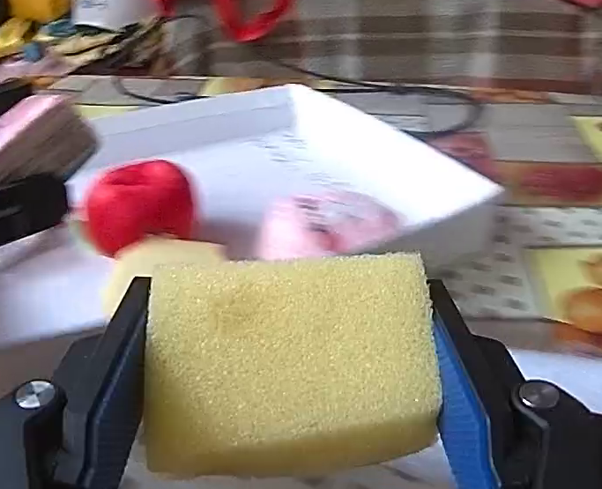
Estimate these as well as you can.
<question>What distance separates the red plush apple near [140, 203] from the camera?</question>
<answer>Along the camera's viewing axis, the red plush apple near [140, 203] is 281mm out.</answer>
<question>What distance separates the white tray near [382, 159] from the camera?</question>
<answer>Along the camera's viewing axis, the white tray near [382, 159] is 382mm out.</answer>
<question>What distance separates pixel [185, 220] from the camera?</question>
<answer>Along the camera's viewing axis, pixel [185, 220] is 297mm out.</answer>
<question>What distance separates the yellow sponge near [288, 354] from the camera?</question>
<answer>Along the camera's viewing axis, the yellow sponge near [288, 354] is 97mm out.</answer>
